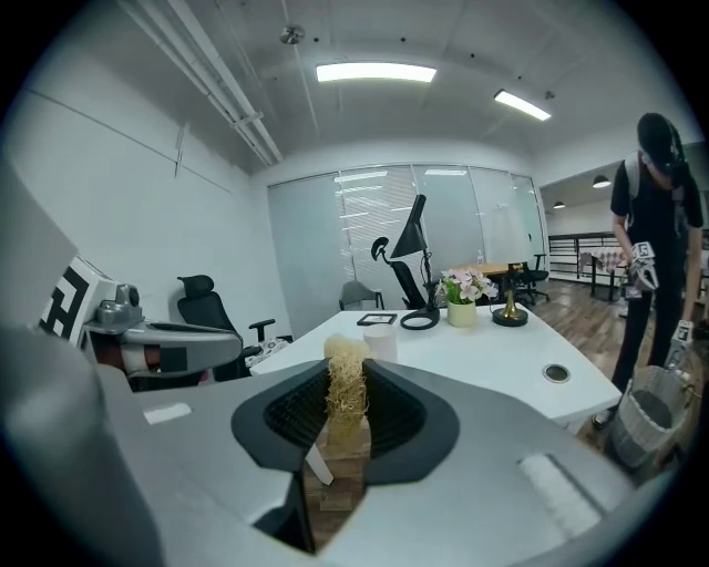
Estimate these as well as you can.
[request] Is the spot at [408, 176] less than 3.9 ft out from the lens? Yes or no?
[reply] No.
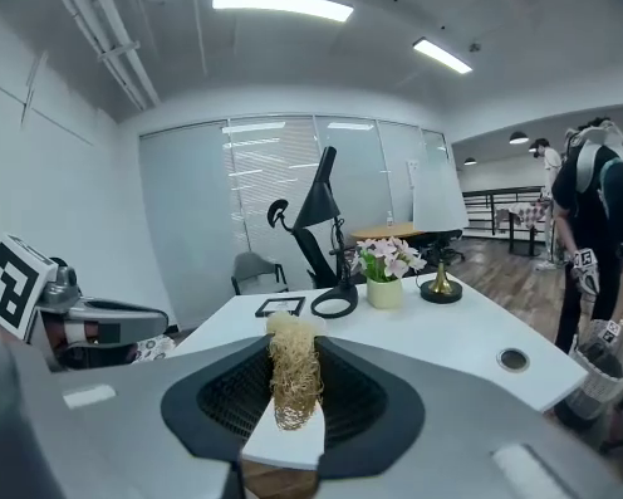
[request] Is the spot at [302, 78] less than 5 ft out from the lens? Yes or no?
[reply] No.
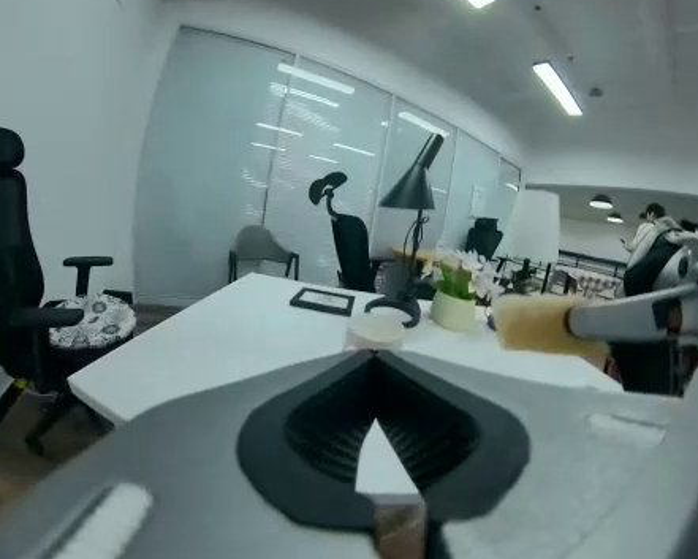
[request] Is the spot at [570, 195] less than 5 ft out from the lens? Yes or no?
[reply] No.
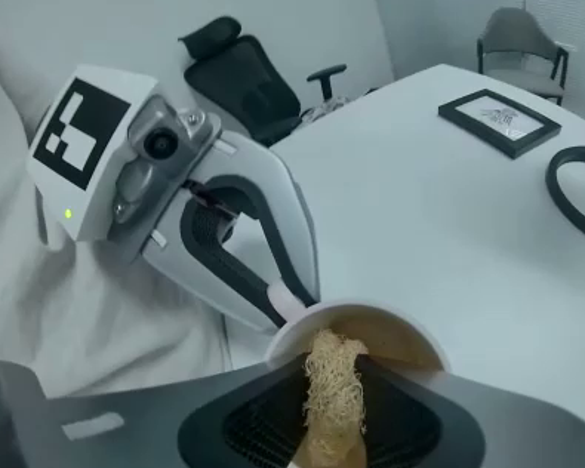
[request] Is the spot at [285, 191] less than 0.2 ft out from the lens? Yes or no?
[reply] No.
